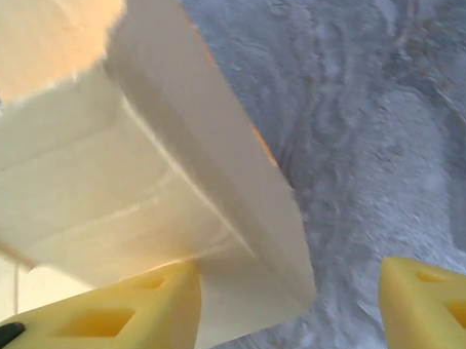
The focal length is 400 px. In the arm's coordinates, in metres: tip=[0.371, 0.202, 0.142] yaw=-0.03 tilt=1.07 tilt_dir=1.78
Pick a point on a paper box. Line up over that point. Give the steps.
Paper box: at (117, 162)
Where the gripper would land: (294, 281)
Offset right in the image ≈ -0.008 m
Offset up in the image ≈ 0.010 m
Image right, in the arm's axes = (cos(yaw), sin(yaw)) = (cos(-0.03), sin(-0.03)) = (1.000, -0.030)
Image up, in the arm's axes = (-sin(yaw), cos(yaw)) = (0.030, 1.000)
Move = offset right × image right + offset up × image up = -0.008 × (1.000, -0.030) + 0.010 × (0.030, 1.000) = (-0.008, 0.010) m
Target = tip + move = (0.371, 0.202) + (-0.008, 0.010) = (0.363, 0.212) m
Length of the move = √((-0.008)² + 0.010²) = 0.013 m
Lined up before the move (within 0.02 m)? 0.013 < 0.02, so yes
